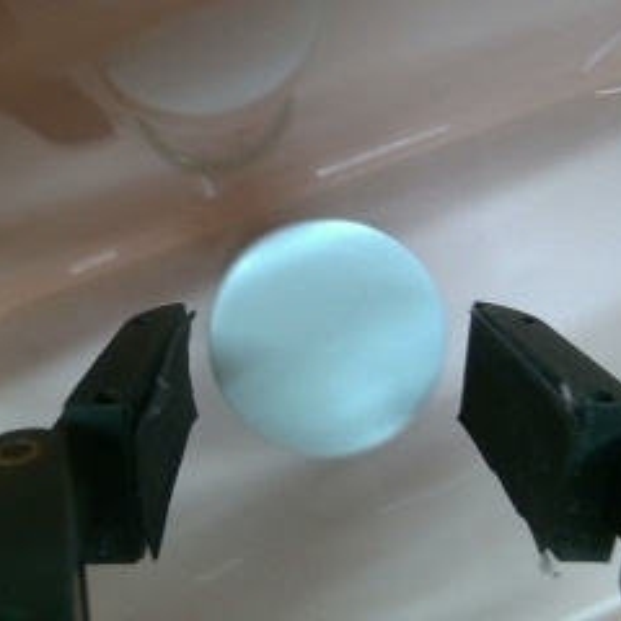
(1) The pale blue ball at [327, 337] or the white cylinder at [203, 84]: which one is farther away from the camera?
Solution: the white cylinder
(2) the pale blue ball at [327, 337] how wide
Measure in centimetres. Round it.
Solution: 4 cm
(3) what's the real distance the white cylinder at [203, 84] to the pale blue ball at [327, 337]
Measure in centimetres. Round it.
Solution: 8 cm
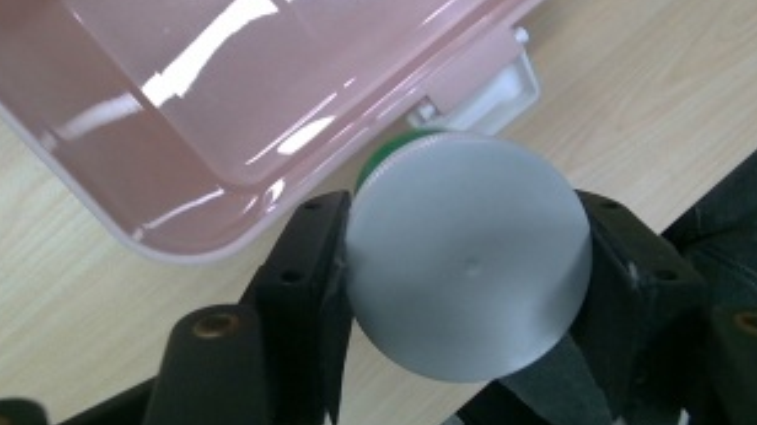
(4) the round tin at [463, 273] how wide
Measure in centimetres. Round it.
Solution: 4 cm
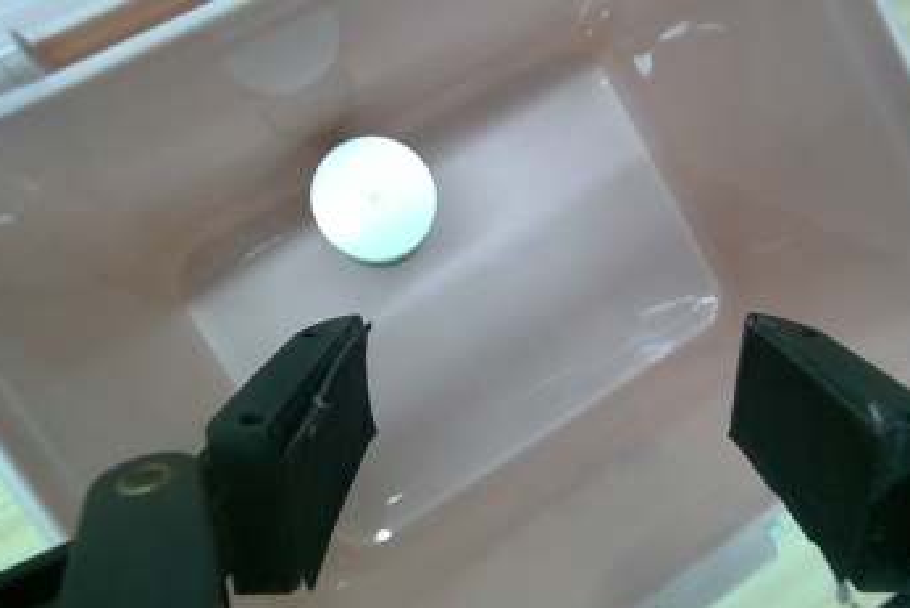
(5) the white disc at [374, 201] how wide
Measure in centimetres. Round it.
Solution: 4 cm
